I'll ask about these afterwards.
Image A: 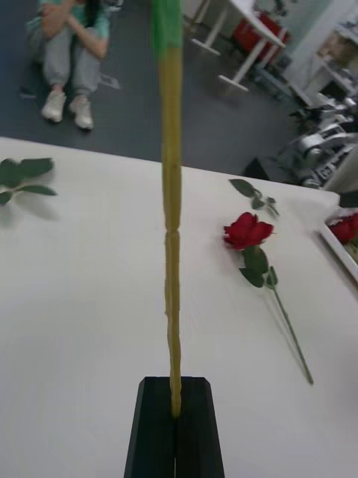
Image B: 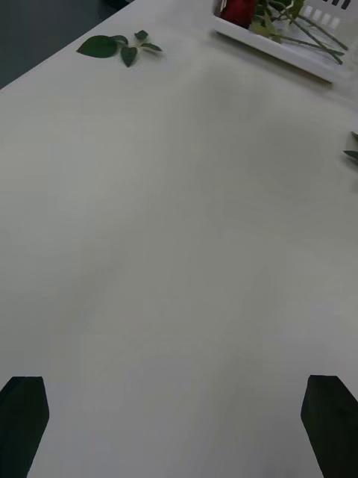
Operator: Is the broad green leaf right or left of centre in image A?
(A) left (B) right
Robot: B
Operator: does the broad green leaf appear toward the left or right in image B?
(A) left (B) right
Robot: A
